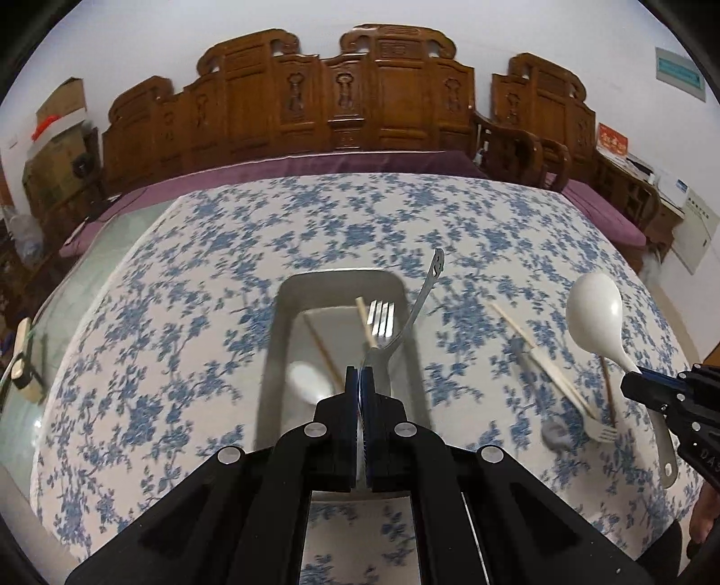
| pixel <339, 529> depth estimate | 0.161m |
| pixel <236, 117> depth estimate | 0.979m |
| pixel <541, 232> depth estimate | 0.439m |
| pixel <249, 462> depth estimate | 0.066m |
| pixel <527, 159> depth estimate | 0.646m |
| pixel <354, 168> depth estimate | 0.912m |
